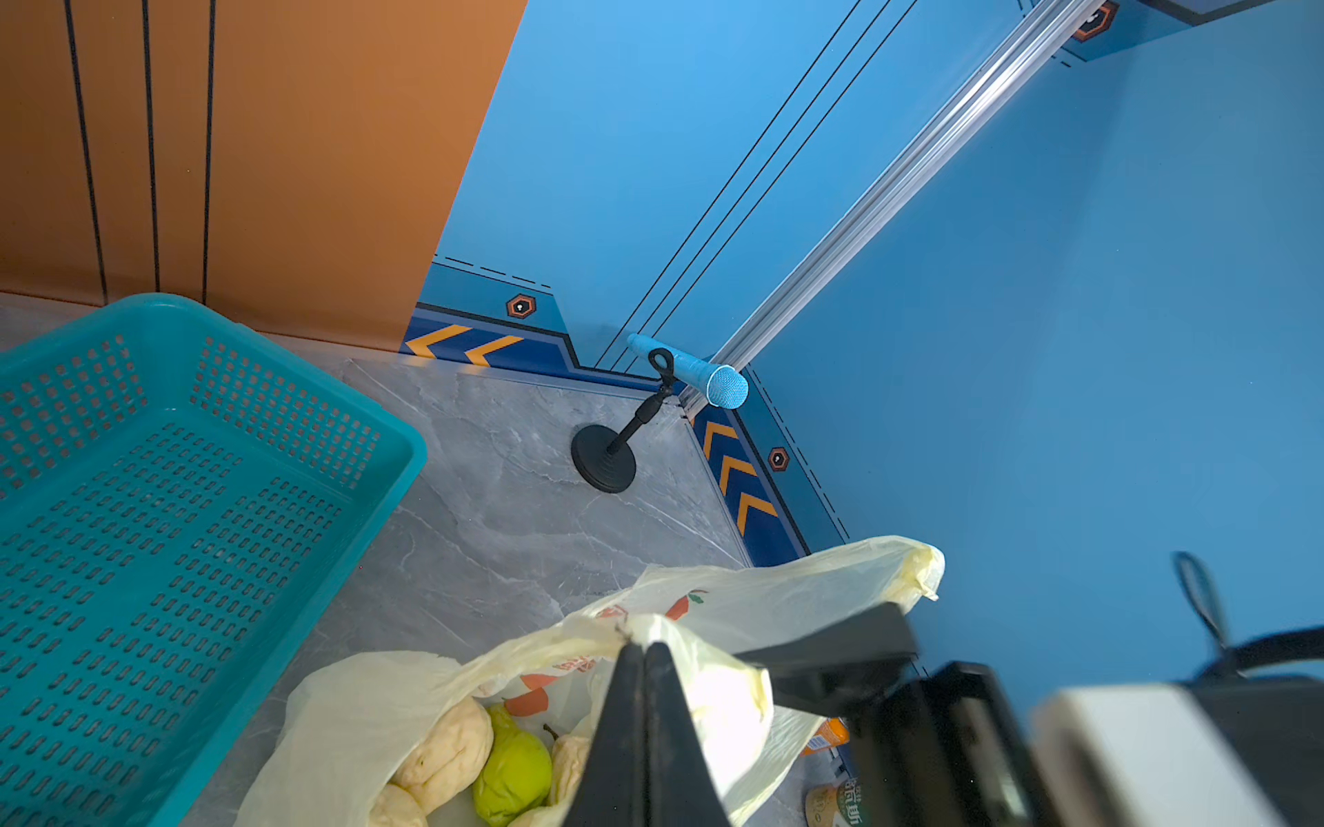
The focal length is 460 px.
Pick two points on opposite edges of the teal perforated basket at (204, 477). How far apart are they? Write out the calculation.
Physical size ≈ 33.9 cm
Opposite edges: (213, 311), (213, 771)
Apparent size = 771 - 311 = 460 px
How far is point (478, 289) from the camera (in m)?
0.634
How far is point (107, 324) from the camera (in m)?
0.362
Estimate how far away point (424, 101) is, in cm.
44.3
